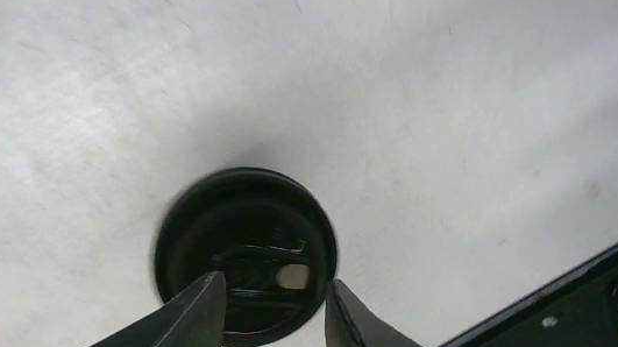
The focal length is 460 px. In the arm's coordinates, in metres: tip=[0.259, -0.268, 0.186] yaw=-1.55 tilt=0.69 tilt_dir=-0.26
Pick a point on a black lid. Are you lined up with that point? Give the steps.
Black lid: pixel (248, 222)
Where the gripper would land if lowered straight down: (250, 244)
Gap right in the image: about -0.001 m
Gap up in the image: about 0.010 m
Image right, in the arm's axes = (cos(yaw), sin(yaw)) = (cos(-1.55), sin(-1.55)) = (0.021, -1.000)
Image up, in the arm's axes = (-sin(yaw), cos(yaw)) = (1.000, 0.021)
Move = gap right * image right + gap up * image up = -0.001 * (0.021, -1.000) + 0.010 * (1.000, 0.021) = (0.010, 0.001) m
New position = tip + move = (0.259, -0.268) + (0.010, 0.001) = (0.269, -0.267) m
Length of the move = sqrt(0.010^2 + 0.001^2) = 0.010 m
Lined up (within 0.02 m)? 0.010 < 0.02, so yes
